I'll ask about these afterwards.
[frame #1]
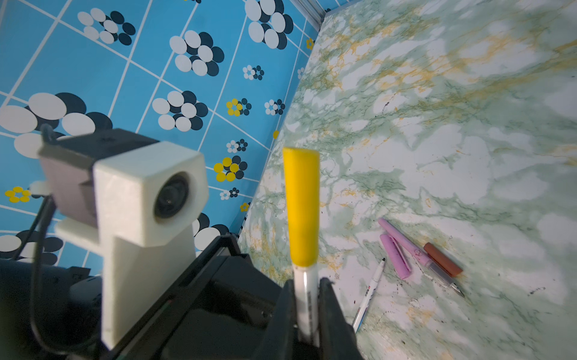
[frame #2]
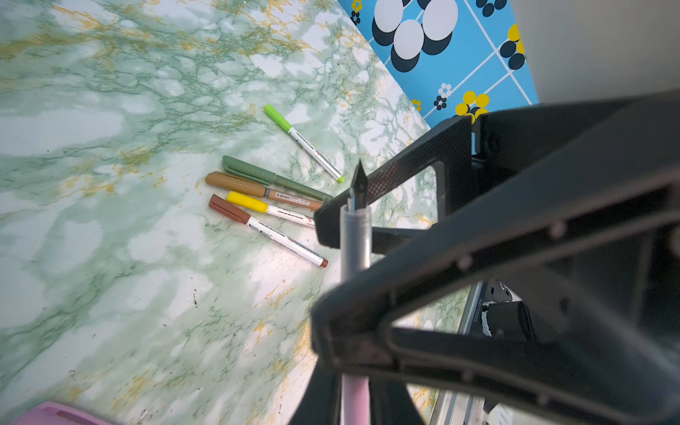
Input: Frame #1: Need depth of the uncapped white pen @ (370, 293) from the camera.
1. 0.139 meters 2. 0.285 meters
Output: 2
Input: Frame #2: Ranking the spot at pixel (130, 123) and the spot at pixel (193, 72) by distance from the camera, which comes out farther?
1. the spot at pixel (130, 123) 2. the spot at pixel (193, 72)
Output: 2
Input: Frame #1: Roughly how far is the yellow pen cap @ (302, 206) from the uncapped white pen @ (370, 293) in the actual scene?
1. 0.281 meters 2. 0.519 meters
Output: 1
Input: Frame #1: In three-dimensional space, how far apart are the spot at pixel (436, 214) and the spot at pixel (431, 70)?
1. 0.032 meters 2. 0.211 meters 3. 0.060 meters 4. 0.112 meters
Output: 2
